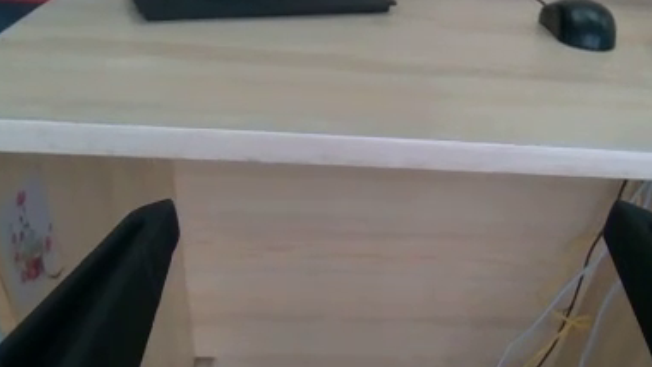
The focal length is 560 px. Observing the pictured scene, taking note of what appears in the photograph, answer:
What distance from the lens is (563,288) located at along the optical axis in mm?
1017

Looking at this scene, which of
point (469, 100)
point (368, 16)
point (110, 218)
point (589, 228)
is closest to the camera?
point (469, 100)

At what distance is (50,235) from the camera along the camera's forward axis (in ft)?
1.54

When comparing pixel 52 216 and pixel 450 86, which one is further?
pixel 52 216

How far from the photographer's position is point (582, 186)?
91.1 cm

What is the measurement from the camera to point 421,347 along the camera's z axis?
1.11 m

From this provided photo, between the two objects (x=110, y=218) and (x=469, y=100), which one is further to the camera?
(x=110, y=218)

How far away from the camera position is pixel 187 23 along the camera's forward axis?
18.46 inches

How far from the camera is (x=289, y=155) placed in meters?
0.32

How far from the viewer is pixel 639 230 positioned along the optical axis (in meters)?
0.12

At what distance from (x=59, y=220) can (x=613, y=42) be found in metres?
0.51

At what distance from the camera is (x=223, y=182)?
2.906 ft

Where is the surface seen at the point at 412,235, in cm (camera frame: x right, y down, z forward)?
(15.0, 9.3, 95.9)

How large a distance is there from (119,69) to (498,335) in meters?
0.95

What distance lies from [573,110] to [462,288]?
711 millimetres

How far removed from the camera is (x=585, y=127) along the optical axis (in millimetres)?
349

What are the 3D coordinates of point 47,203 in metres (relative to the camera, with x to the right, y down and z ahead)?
(-0.223, 0.017, 0.458)

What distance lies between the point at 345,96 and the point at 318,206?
0.56 meters

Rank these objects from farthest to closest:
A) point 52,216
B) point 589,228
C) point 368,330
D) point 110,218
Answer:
point 368,330 > point 589,228 > point 110,218 > point 52,216

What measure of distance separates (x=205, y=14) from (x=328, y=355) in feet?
2.68

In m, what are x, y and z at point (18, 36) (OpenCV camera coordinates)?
(-0.219, -0.103, 0.419)

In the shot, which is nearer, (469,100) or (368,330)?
(469,100)

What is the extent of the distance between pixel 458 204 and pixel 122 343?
0.87 meters
